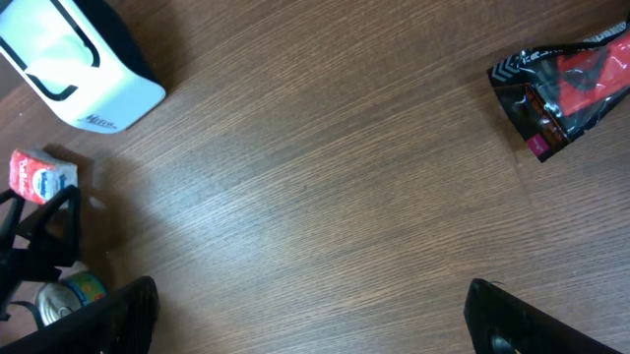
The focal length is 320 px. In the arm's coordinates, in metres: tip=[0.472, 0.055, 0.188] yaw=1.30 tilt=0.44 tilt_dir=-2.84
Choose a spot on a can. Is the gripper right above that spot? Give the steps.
Can: at (71, 294)
Spot straight below the gripper: (367, 202)
Offset right in the picture: about -0.315 m
Offset up in the picture: about -0.111 m
Picture right, in the arm's axes = (cos(yaw), sin(yaw)) = (cos(1.30), sin(1.30)) = (0.267, 0.964)
Picture up, in the arm's axes = (-sin(yaw), cos(yaw)) = (-0.964, 0.267)
Move = offset right * picture right + offset up * picture up = -0.315 * (0.267, 0.964) + (-0.111) * (-0.964, 0.267) = (0.023, -0.333) m
Goal = tip + move = (0.472, 0.055) + (0.023, -0.333) = (0.495, -0.278) m
Distance to move = sqrt(0.023^2 + (-0.333)^2) = 0.334 m
Lined up (within 0.02 m)? 0.334 >= 0.02, so no
